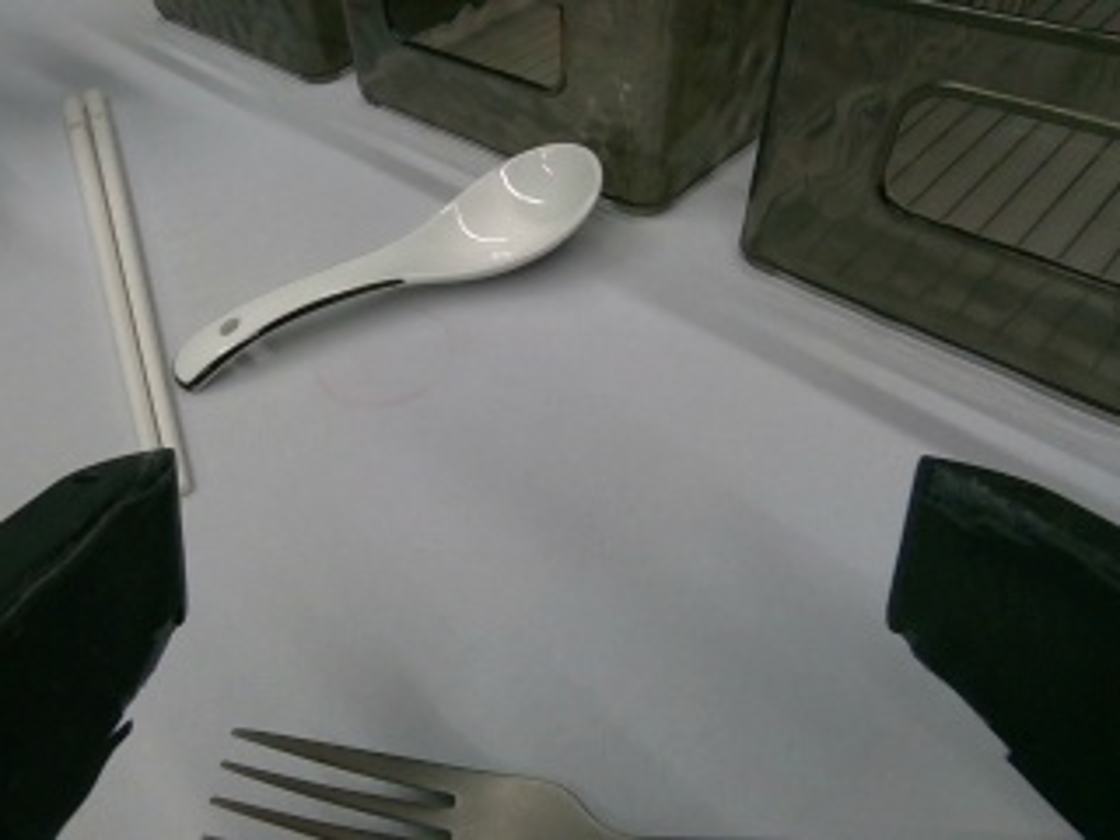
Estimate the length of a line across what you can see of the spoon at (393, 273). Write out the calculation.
Real size ≈ 13.4 cm
Endpoints: (179, 381), (601, 169)
Apparent size = √((601 − 179)² + (381 − 169)²) = 472 px
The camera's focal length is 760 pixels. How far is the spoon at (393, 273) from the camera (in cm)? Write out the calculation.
Depth = focal length × real size ÷ apparent size = 760 × 13.4 ÷ 472 = 21.6 cm
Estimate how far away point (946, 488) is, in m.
0.08
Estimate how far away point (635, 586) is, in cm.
15.7
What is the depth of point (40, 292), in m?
0.25
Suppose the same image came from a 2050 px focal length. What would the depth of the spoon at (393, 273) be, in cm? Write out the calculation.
Depth = focal length × real size ÷ apparent size = 2050 × 13.4 ÷ 472 = 58.2 cm
